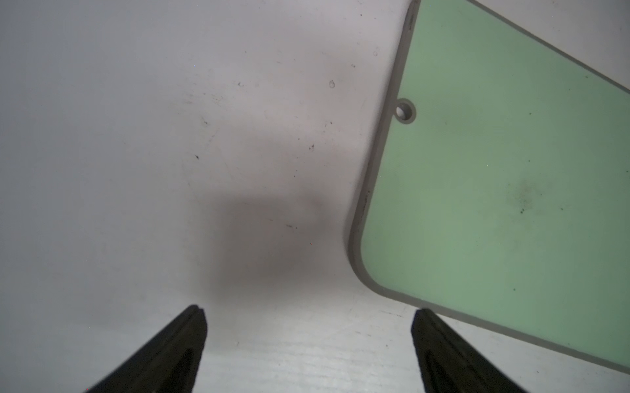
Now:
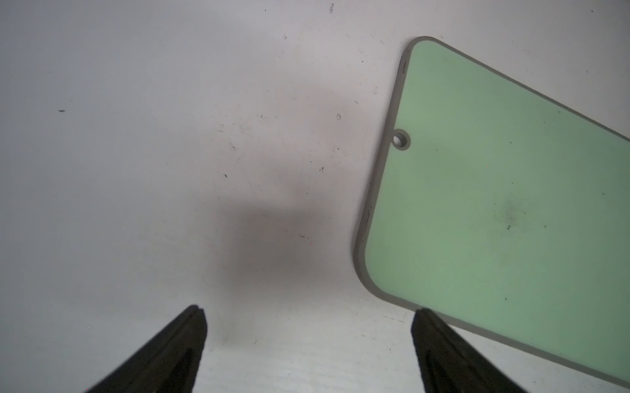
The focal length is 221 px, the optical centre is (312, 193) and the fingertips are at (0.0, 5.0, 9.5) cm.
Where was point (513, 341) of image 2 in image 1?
[518, 333]
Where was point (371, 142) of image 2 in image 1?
[370, 115]
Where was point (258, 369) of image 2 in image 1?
[241, 372]
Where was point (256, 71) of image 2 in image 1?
[231, 26]
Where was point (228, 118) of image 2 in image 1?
[198, 86]
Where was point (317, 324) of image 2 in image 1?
[307, 323]
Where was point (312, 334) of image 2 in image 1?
[302, 333]
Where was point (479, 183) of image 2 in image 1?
[491, 161]
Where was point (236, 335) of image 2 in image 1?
[217, 339]
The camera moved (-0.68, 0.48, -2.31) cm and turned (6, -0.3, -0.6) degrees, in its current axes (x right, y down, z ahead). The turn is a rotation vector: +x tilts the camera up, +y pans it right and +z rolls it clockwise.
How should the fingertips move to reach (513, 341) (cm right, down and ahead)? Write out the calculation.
In image 1: (518, 333)
Lens distortion: small
Corrected for the turn = (518, 333) rotated by (-6, 0.3, 0.6) degrees = (535, 371)
Parallax in y = 371 − 341 = 30 px
Pixels from centre = 371 − 193 = 178 px
Depth = (focal length × move down − pixels from centre × move ahead) ÷ parallax = (221 × 0.48 − 178 × (-2.31)) ÷ 30 = (106.08 − (-411.18)) ÷ 30 = 517.26 ÷ 30 = 17.2 cm
Right of the camera ≈ 15.7 cm
Down from the camera ≈ 10.9 cm
From the fingertips = (right, down, depth) − fingertips = (15.7, 10.9, 17.2) − (0.0, 5.0, 9.5) = (15.7, 5.9, 7.7) cm
Is that point where the fingertips would close? no
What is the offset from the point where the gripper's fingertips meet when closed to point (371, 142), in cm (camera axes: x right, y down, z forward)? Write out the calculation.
In image 1: (370, 115)
Lens distortion: small
Corrected for the turn = (370, 115) rotated by (-6, 0.3, 0.6) degrees = (370, 141)
Parallax in x = 370 − 371 = -1 px, too small to triangulate
Estimated depth ≈ 18.9 cm
Right of the camera ≈ 5.0 cm
Down from the camera ≈ -4.0 cm
From the fingertips = (right, down, depth) − fingertips = (5.0, -4.0, 18.9) − (0.0, 5.0, 9.5) = (5.0, -9.0, 9.4) cm
Is that point where the fingertips would close? no
